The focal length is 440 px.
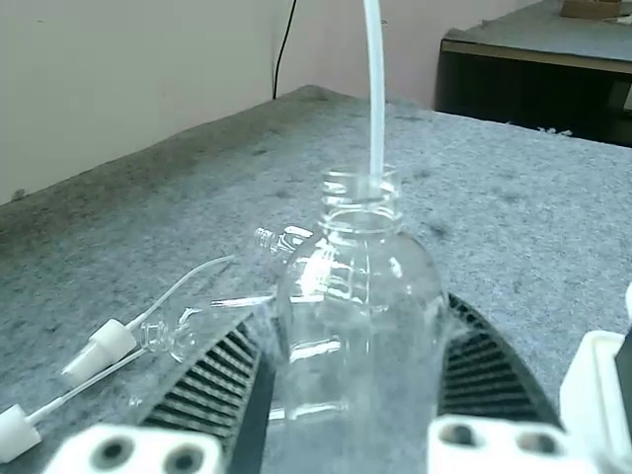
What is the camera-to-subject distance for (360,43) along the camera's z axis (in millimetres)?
842

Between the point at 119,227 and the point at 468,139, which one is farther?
the point at 468,139

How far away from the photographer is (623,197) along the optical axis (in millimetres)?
425

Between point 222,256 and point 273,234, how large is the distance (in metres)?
0.049

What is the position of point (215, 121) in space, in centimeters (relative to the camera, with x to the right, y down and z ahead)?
(-13.7, -15.7, 61.4)

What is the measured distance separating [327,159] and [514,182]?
200mm

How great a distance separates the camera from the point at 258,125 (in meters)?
0.604

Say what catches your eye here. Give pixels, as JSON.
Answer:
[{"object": "thin white tube", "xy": [375, 89]}]

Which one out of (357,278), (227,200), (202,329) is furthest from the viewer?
(227,200)

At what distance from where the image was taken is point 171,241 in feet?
1.246

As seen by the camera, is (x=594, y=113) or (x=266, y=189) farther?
(x=594, y=113)

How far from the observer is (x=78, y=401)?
25.1cm

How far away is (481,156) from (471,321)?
0.440 metres

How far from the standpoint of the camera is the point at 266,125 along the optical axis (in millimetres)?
604

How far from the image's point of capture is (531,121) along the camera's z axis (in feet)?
4.516

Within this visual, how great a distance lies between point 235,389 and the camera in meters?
0.095

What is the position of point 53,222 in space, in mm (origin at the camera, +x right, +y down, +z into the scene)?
(-238, -12, 408)

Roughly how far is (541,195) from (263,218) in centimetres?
26.8
